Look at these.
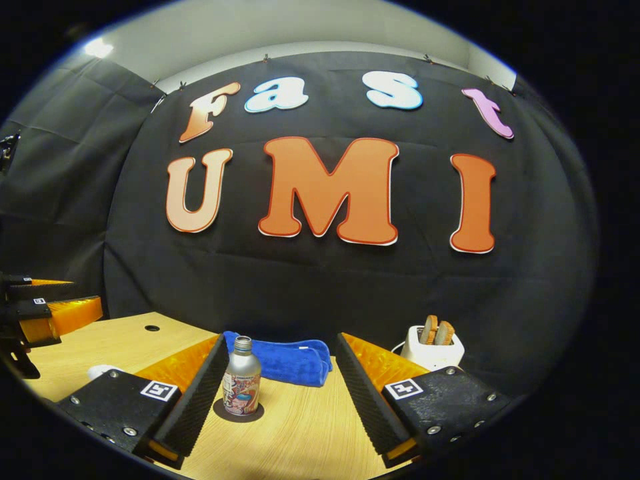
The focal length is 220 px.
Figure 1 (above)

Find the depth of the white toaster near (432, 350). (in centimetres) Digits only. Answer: 34.1
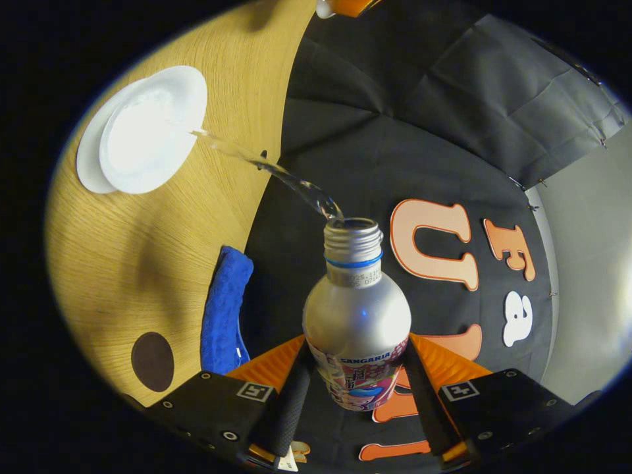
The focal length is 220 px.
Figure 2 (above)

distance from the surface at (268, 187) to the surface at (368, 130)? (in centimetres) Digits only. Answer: 43.8
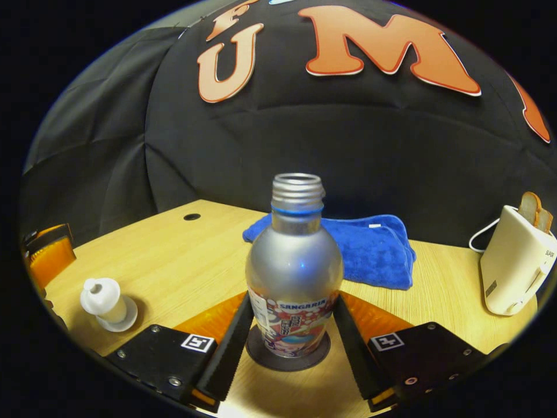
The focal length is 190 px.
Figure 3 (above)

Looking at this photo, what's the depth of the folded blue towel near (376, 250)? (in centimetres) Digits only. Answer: 30.1
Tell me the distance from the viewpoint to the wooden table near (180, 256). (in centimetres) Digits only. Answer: 32.7
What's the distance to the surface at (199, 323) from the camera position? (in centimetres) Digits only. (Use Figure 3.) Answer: 8.8
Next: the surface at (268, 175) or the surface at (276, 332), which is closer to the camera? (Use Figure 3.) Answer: surface at (276, 332)
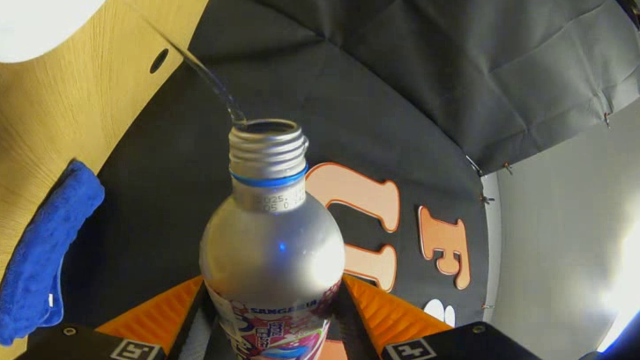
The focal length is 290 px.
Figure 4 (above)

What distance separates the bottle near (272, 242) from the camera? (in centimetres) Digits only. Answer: 9.2
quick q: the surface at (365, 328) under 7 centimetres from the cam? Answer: no
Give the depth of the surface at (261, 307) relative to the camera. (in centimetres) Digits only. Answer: 9.4
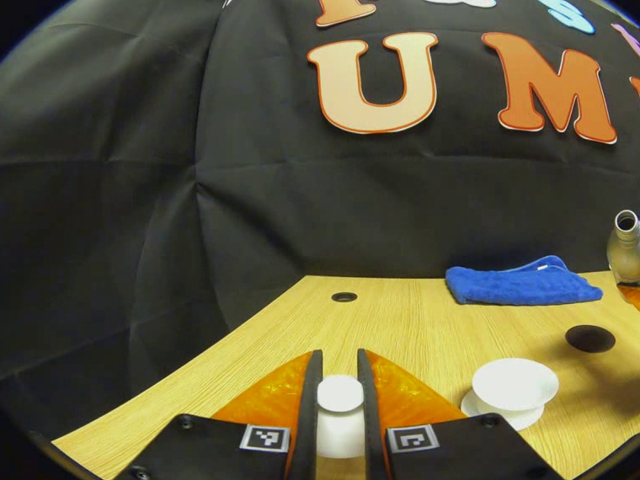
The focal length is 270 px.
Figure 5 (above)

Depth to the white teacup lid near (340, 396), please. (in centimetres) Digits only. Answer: 9.4
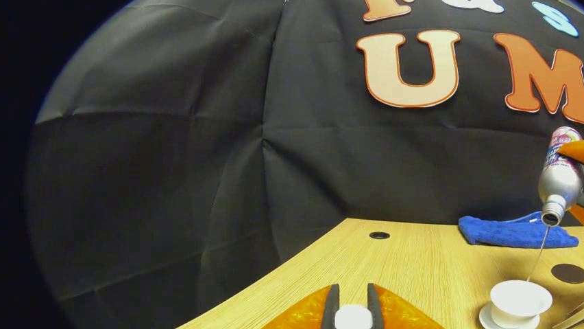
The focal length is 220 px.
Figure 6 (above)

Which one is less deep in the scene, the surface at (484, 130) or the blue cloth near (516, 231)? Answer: blue cloth near (516, 231)
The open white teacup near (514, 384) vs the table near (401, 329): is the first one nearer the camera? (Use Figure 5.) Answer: yes
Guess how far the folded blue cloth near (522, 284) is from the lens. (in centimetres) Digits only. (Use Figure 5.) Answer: 43.4
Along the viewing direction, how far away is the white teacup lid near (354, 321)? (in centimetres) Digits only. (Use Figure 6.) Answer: 7.8
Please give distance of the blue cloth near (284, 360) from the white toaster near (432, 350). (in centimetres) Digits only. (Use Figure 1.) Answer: 36.5
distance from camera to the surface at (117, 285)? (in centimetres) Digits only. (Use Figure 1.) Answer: 60.7
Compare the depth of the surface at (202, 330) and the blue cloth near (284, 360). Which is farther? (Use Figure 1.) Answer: surface at (202, 330)
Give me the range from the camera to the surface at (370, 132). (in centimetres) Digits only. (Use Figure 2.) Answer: 68.1
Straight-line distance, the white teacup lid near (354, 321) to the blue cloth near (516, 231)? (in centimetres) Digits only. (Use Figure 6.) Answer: 57.2
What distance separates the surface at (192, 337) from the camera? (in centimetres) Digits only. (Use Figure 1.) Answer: 50.1
